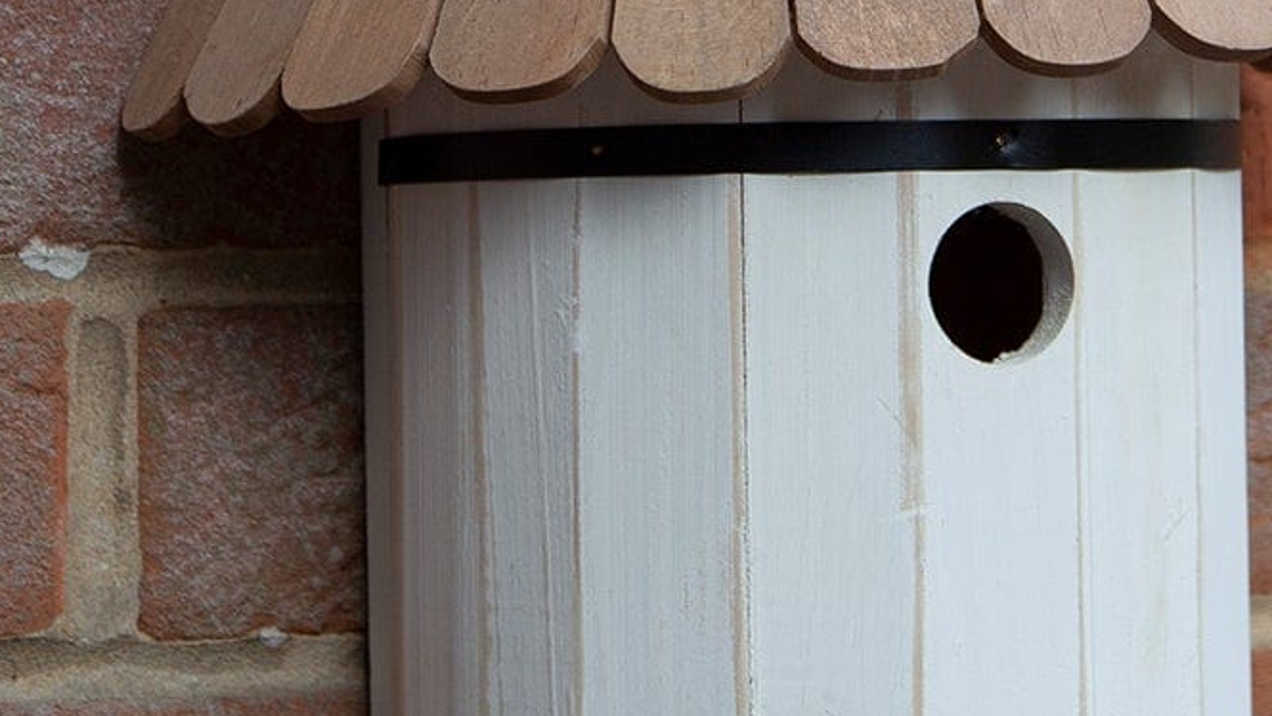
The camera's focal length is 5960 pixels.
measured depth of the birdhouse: 1073 millimeters
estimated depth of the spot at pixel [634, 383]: 1105 millimeters
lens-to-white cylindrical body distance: 1097 millimeters
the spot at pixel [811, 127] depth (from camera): 1102 millimeters
